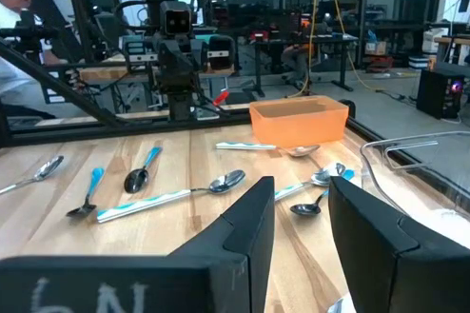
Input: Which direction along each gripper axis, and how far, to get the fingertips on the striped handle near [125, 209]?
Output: Measured from the fingertips in the gripper's frame, the striped handle near [125, 209] lies 21.2 cm left, 17.2 cm down and 24.8 cm forward.
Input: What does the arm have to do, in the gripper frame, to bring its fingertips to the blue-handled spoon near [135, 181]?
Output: The TCP reaches the blue-handled spoon near [135, 181] after a tool-frame translation of 23.3 cm left, 17.2 cm down and 32.7 cm forward.
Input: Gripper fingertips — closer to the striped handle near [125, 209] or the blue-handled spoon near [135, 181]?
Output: When the striped handle near [125, 209] and the blue-handled spoon near [135, 181] are compared by distance to the fingertips, the closer is the striped handle.
